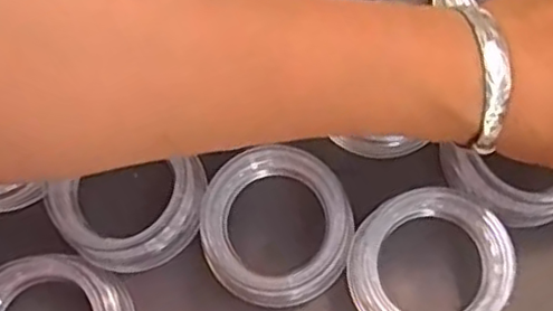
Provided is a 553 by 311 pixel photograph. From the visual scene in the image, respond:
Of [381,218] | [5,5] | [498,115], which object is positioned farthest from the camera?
[381,218]

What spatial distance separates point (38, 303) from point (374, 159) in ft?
0.54

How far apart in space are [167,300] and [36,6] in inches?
6.15

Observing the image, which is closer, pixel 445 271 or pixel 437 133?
pixel 437 133

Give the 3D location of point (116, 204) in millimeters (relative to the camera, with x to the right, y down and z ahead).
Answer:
(-73, 22, 329)

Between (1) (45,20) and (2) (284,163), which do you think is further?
(2) (284,163)

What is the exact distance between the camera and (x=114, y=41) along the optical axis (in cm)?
21.5

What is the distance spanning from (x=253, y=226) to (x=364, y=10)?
0.12m

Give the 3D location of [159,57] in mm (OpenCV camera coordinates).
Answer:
(-36, -30, 220)

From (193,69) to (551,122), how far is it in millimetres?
123

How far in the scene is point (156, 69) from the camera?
220mm

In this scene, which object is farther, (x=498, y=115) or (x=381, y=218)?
(x=381, y=218)

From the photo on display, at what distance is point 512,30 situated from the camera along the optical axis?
24.8 cm

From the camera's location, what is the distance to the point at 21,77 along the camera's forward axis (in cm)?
21.2

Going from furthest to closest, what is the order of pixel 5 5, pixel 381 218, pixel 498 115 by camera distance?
pixel 381 218 → pixel 498 115 → pixel 5 5

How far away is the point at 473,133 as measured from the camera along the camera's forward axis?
9.70 inches

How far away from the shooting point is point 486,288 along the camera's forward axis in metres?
0.30

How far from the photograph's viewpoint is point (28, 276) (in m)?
0.31

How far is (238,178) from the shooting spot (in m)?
0.31

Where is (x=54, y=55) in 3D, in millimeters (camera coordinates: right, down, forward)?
(-66, -30, 212)

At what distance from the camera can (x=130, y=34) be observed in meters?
0.22

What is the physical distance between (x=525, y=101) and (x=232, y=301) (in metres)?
0.15
